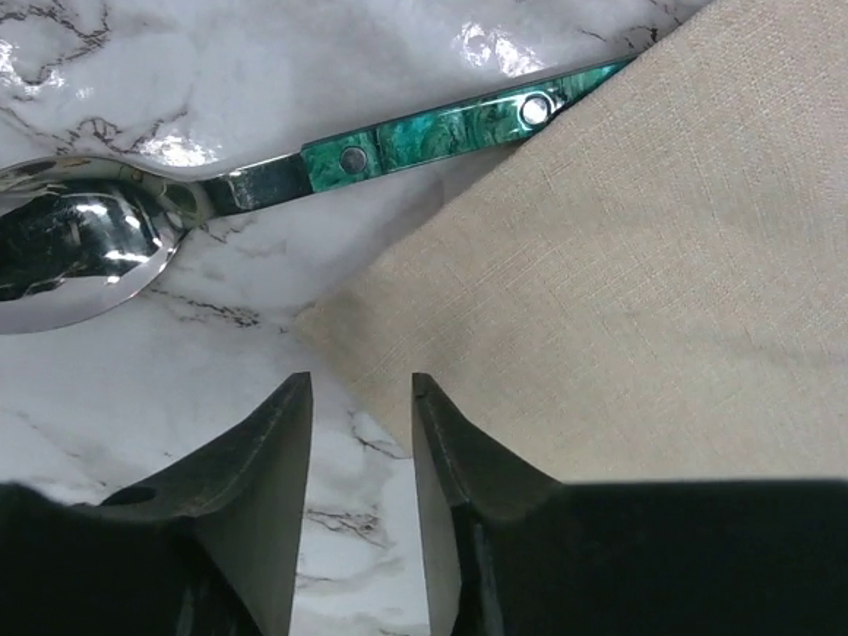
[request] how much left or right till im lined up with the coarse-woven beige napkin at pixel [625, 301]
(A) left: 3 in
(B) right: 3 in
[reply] B
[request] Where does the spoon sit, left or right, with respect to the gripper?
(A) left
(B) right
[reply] A
